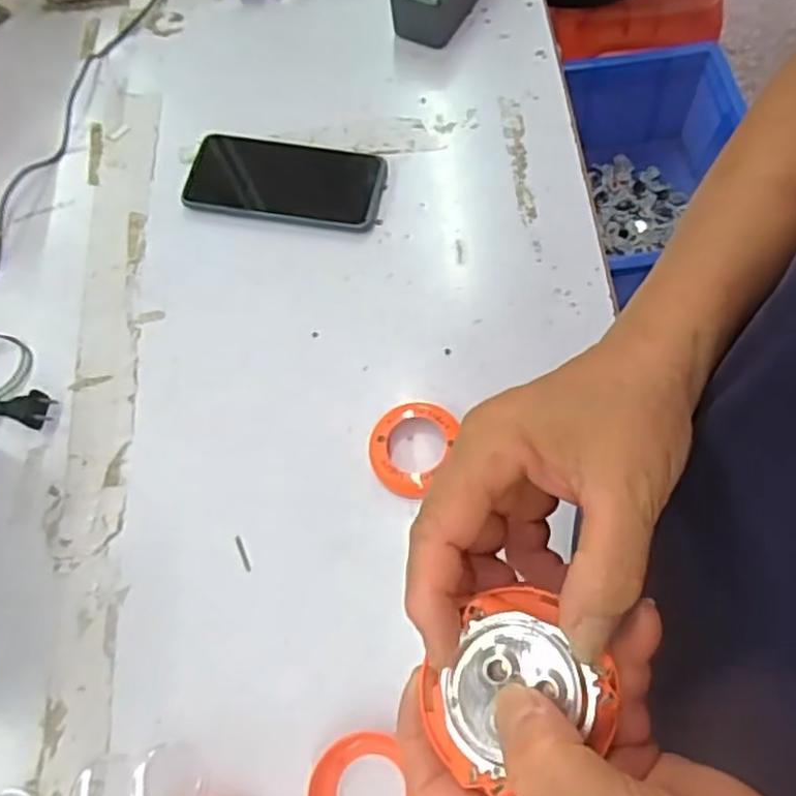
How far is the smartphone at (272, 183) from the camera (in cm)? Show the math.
Opposite edges: (189, 170), (382, 196)
True size parallel to the image plane: about 16.3 cm
Size in pixels = sqrt((382 - 189)^2 + (196 - 170)^2) = 195 px
Focal length: about 720 px
Depth = focal length * true size / size in pixels = 720 * 16.3 / 195 = 60.2 cm
